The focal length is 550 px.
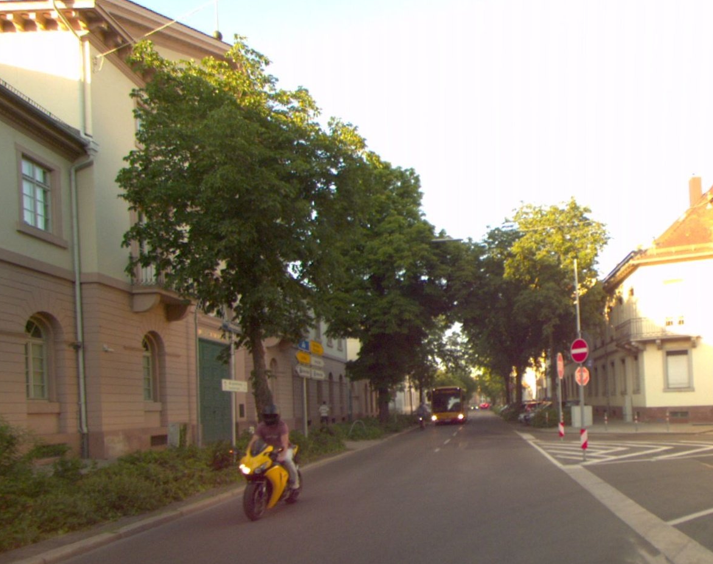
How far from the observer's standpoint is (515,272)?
28.2m

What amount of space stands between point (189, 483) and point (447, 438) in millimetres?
15914

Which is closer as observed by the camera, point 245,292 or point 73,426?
point 245,292

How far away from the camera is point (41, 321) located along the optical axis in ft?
58.1

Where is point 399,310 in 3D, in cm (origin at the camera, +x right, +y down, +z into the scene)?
(240, 147, 2948)

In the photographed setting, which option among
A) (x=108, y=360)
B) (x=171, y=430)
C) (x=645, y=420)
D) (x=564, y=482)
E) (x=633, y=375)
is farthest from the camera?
(x=633, y=375)

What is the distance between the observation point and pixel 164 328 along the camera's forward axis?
21798 millimetres

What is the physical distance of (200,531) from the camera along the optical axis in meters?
8.40

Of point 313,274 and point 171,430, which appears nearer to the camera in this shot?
point 171,430

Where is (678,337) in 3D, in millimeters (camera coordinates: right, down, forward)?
(15486, 2292, 24256)

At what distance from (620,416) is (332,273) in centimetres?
2107

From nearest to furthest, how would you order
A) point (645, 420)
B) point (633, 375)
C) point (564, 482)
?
point (564, 482), point (645, 420), point (633, 375)

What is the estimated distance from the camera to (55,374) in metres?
17.7

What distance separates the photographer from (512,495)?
28.8 ft

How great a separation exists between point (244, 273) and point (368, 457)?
6.95m

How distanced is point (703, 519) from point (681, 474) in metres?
4.38

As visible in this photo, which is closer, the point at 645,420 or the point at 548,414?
the point at 645,420

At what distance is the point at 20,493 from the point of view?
9220 mm

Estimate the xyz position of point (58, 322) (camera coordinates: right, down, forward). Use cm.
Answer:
(-799, 133, 1790)

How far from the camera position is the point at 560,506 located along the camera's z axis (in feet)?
24.8

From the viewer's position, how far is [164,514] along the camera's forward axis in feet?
31.5

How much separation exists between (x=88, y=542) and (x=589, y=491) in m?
7.54

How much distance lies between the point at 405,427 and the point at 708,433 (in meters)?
20.0
